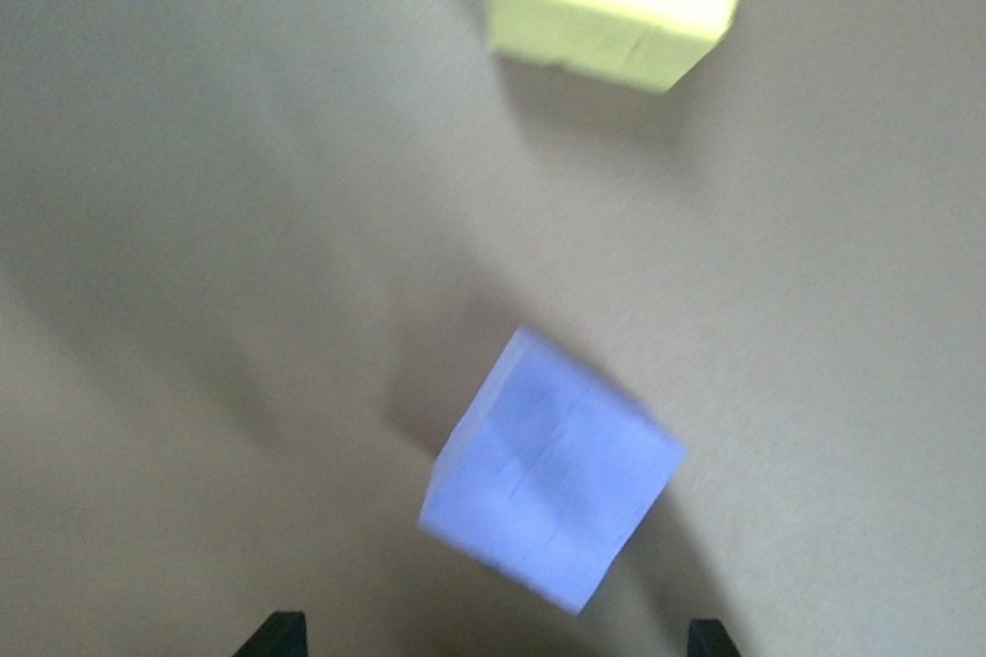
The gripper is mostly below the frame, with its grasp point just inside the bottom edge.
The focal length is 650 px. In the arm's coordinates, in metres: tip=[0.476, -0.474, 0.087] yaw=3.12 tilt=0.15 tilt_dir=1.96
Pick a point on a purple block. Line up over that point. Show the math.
Purple block: at (554, 466)
Spot straight below the gripper: (498, 512)
Gap right in the image ≈ 0.018 m
Gap up in the image ≈ 0.037 m
Image right, in the arm's axes = (cos(yaw), sin(yaw)) = (cos(3.12), sin(3.12)) = (-1.000, 0.022)
Image up, in the arm's axes = (-sin(yaw), cos(yaw)) = (-0.022, -1.000)
Move = gap right × image right + gap up × image up = 0.018 × (-1.000, 0.022) + 0.037 × (-0.022, -1.000) = (-0.019, -0.037) m
New position = tip + move = (0.476, -0.474) + (-0.019, -0.037) = (0.457, -0.511) m
Length of the move = √((-0.019)² + (-0.037)²) = 0.042 m
Lined up already (within 0.02 m)? 0.042 ≥ 0.02, so no
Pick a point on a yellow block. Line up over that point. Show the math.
Yellow block: at (636, 42)
Spot straight below the gripper: (498, 512)
Gap right in the image ≈ 0.046 m
Gap up in the image ≈ 0.158 m
Image right, in the arm's axes = (cos(yaw), sin(yaw)) = (cos(3.12), sin(3.12)) = (-1.000, 0.022)
Image up, in the arm's axes = (-sin(yaw), cos(yaw)) = (-0.022, -1.000)
Move = gap right × image right + gap up × image up = 0.046 × (-1.000, 0.022) + 0.158 × (-0.022, -1.000) = (-0.049, -0.157) m
New position = tip + move = (0.476, -0.474) + (-0.049, -0.157) = (0.427, -0.631) m
Length of the move = √((-0.049)² + (-0.157)²) = 0.164 m
Lined up already (within 0.02 m)? 0.164 ≥ 0.02, so no
